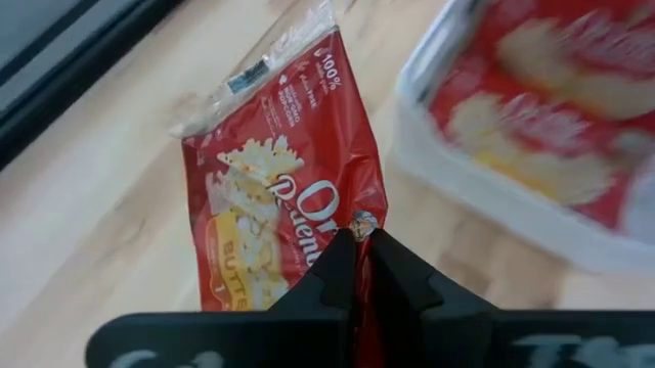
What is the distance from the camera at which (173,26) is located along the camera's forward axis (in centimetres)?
36.2

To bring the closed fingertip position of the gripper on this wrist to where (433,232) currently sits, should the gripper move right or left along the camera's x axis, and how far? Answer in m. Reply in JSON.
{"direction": "right", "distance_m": 0.071}

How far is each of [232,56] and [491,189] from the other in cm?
28.2

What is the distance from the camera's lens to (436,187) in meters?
0.273

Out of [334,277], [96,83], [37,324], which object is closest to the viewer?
[334,277]

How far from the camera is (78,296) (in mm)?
233

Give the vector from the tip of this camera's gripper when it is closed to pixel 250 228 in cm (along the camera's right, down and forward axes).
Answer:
(-4.3, -0.2, 2.8)

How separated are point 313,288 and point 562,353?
4.2 cm

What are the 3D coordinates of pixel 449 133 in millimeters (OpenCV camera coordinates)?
(98, -44, 273)

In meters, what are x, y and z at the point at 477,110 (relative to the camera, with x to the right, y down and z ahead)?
(0.123, -0.064, 0.276)

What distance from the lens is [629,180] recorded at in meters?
0.249

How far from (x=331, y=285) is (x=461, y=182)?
208 millimetres

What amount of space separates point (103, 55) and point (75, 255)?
0.643ft

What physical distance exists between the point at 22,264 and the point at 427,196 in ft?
1.037

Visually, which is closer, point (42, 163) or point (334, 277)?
point (334, 277)

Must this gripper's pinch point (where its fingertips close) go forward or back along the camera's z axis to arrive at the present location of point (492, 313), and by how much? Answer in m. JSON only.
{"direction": "back", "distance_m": 0.074}

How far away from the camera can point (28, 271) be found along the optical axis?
0.243 meters

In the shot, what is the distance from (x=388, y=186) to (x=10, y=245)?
299mm

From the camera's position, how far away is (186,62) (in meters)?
0.340

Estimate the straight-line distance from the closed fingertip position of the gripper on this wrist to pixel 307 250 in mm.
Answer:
24

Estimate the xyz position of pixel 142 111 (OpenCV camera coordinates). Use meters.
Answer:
(-0.180, -0.072, 0.316)

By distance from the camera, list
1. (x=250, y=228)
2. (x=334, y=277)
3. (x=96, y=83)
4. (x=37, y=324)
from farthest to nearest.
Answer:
(x=96, y=83), (x=37, y=324), (x=250, y=228), (x=334, y=277)

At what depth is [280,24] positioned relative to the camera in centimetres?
35.8

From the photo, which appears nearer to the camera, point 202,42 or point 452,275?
point 452,275

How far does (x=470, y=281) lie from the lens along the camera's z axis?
24.5 centimetres

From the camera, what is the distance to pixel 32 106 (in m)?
0.291
